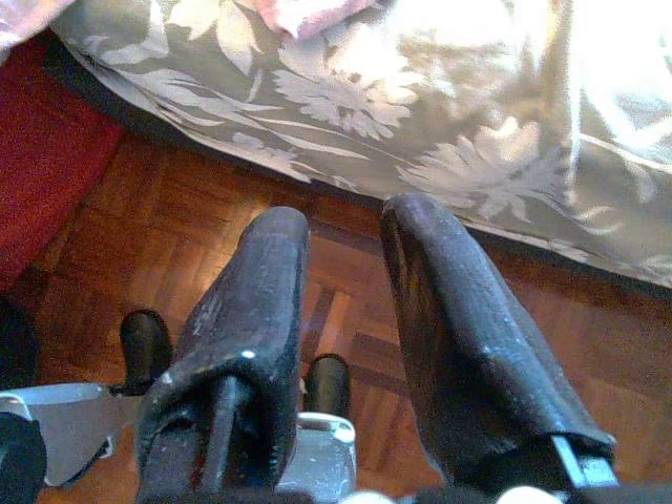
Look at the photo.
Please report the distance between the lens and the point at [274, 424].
62mm
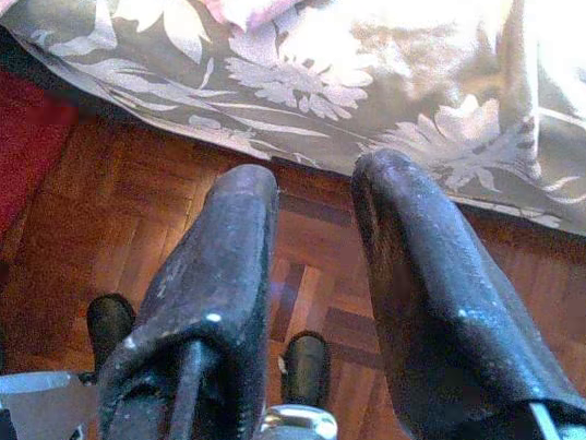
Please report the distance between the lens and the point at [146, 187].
722mm
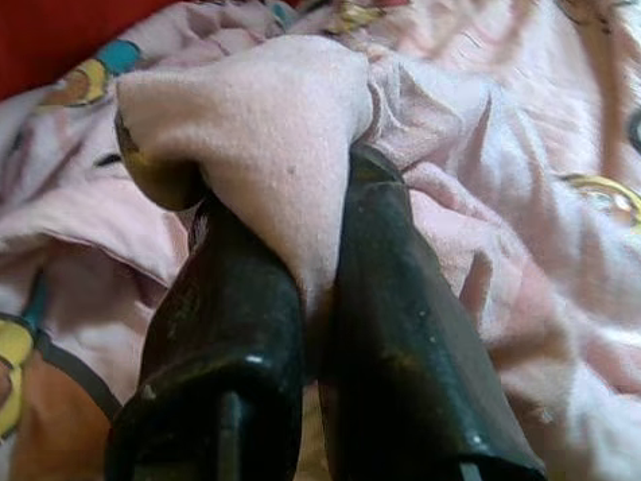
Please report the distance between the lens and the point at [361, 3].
571mm
